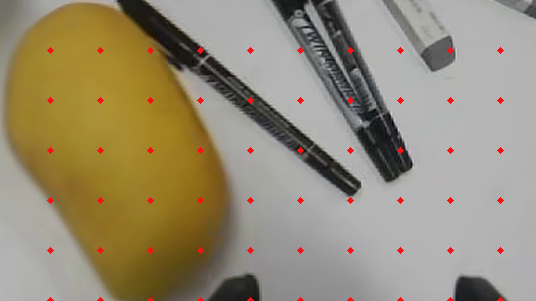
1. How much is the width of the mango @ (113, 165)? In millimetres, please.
62 mm.
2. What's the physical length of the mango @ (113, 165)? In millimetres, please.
110 mm.
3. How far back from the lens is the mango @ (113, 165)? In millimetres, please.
226 mm.
